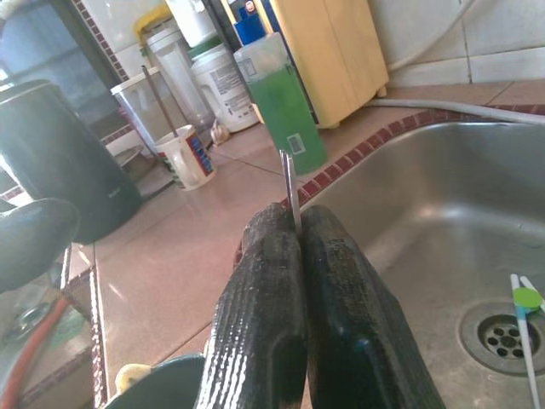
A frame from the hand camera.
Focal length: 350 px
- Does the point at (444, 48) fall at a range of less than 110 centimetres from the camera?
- Yes
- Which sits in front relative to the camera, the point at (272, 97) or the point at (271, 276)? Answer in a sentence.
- The closer one is the point at (271, 276).
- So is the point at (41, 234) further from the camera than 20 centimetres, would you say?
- No
